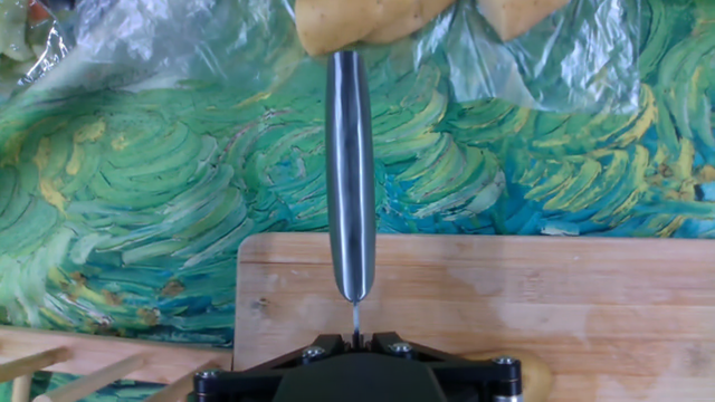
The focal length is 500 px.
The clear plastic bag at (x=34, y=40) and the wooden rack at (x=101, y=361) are 7.7 inches apart.
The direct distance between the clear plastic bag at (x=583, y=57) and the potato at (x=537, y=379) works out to 7.9 inches.
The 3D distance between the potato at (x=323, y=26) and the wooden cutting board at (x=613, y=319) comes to 9.6 inches.
